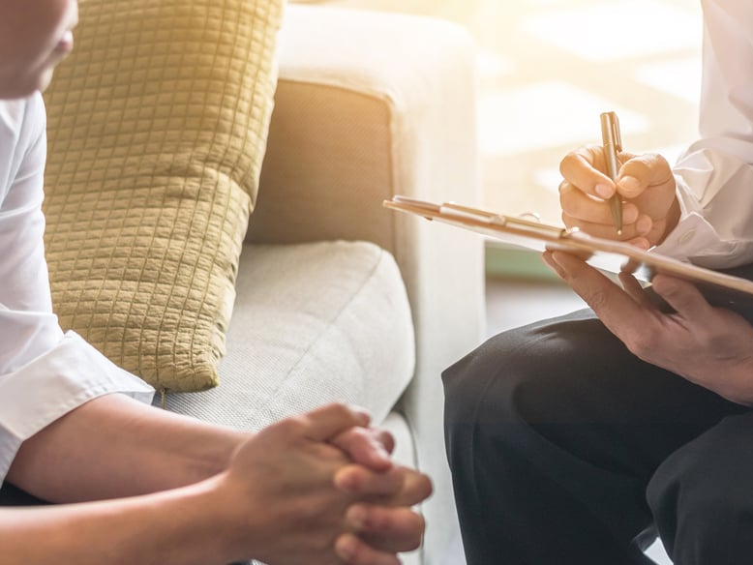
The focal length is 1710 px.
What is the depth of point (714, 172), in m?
1.24
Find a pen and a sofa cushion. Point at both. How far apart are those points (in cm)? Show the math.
Pen: at (613, 162), depth ≈ 119.0 cm
Sofa cushion: at (311, 336), depth ≈ 131.9 cm
Difference across the image ≈ 25.6 cm
Depth difference = 131.9 - 119.0 = 12.9 cm
Total distance = sqrt(difference across the image^2 + depth difference^2) = sqrt(25.6^2 + 12.9^2) = 28.7 cm
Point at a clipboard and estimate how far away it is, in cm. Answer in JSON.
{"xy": [635, 253], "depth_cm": 96.7}
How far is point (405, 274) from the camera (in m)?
1.48
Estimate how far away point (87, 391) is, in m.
1.09
